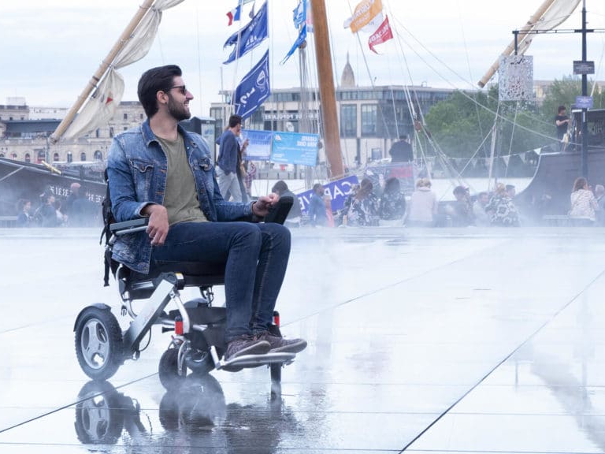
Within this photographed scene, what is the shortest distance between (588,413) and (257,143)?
18.6 meters

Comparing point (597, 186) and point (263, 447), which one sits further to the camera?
point (597, 186)

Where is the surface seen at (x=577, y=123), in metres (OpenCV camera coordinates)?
(7.89, -2.98, 36.49)

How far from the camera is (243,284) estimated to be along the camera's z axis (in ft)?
17.3

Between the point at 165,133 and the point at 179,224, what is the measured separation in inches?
18.4

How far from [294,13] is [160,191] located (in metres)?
23.0

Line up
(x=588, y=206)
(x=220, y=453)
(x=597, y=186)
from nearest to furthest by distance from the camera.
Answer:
(x=220, y=453), (x=588, y=206), (x=597, y=186)

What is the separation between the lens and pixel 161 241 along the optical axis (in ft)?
17.2

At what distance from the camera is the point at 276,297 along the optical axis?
5390mm

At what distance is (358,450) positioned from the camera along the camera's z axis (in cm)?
422

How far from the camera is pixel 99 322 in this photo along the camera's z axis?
19.0ft

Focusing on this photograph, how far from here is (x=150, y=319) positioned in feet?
18.2

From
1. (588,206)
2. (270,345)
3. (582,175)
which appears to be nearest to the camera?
(270,345)

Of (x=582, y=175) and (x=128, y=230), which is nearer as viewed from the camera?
(x=128, y=230)

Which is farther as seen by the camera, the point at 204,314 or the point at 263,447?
the point at 204,314

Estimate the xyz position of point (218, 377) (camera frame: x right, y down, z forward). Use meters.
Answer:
(-0.39, 0.70, 5.92)

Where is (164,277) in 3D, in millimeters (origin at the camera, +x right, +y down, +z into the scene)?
(-597, 216, 5469)

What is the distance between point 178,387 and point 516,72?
26683mm

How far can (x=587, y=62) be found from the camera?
26009 mm

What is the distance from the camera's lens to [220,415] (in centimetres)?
492

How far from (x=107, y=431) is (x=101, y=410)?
0.45 m

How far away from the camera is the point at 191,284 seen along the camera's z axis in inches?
218

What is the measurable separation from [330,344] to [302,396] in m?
1.63
